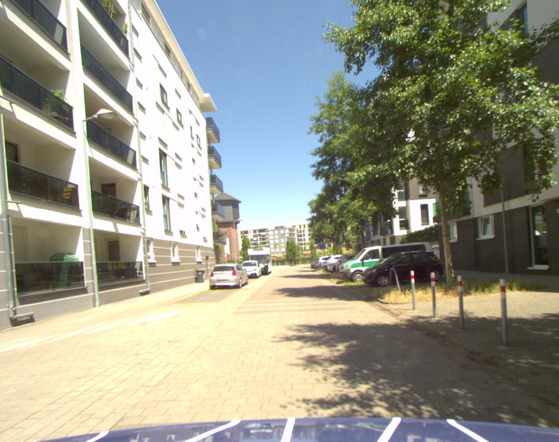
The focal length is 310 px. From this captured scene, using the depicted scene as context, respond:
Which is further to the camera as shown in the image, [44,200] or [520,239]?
[520,239]

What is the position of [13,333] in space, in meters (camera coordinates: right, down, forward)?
(-7.00, 2.99, 8.20)

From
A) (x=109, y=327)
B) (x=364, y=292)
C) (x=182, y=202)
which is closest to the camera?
(x=109, y=327)

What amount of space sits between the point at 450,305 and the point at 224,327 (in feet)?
20.5

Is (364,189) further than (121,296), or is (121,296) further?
(121,296)

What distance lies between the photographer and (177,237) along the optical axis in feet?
69.7

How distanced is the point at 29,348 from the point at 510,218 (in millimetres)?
18115

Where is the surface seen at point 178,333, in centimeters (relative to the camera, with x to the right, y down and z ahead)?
(-237, 267, 718)

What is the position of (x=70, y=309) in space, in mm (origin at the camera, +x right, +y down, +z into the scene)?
(-7046, 3030, 10528)

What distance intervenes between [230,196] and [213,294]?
2447 inches

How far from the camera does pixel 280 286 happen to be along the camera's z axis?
58.5 feet

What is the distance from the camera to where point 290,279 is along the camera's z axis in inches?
937

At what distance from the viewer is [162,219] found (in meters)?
19.2

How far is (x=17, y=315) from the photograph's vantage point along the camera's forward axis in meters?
8.56

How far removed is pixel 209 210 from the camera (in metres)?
30.7

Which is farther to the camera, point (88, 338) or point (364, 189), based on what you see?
point (364, 189)

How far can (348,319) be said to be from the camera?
7732 mm

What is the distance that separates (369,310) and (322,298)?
10.5ft

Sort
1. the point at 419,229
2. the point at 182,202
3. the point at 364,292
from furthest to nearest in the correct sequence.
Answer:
the point at 419,229, the point at 182,202, the point at 364,292

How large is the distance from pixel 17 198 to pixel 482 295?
13831 mm

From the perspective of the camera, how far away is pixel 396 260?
14131 mm

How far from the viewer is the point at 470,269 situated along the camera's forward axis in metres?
17.6

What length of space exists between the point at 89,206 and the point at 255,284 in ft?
36.3
